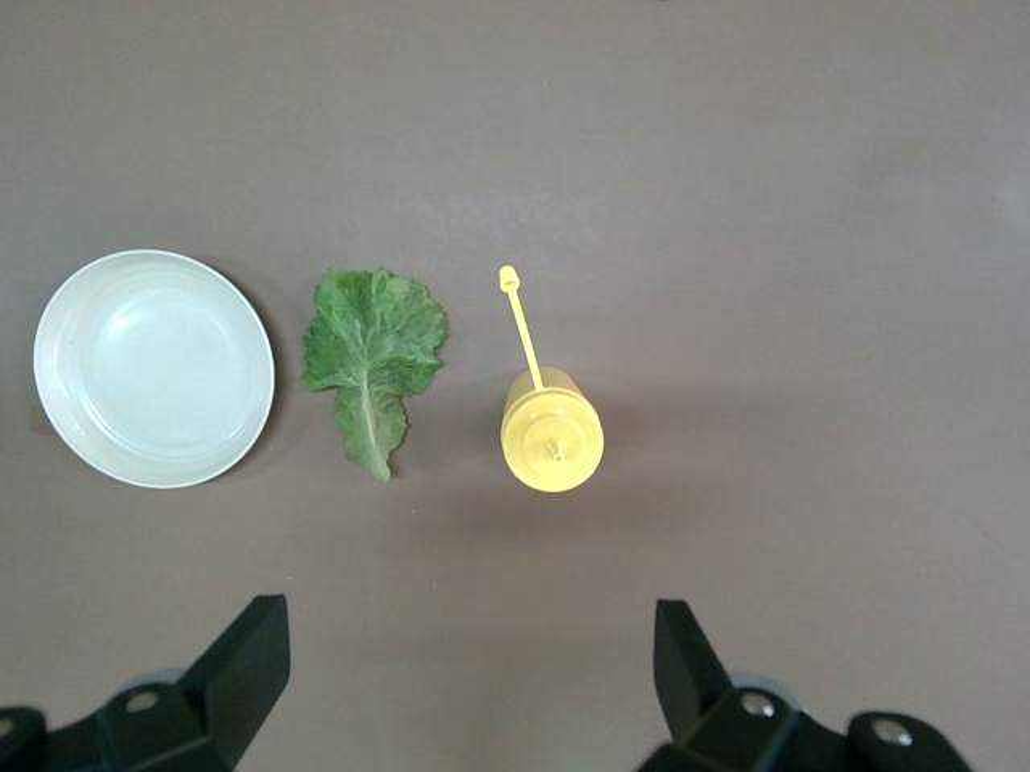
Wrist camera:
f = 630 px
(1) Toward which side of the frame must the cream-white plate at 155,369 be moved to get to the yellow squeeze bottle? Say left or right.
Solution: right
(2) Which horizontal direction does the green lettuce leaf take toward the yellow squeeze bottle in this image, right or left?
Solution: right
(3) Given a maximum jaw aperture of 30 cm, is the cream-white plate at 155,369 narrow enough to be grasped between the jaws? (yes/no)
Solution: yes
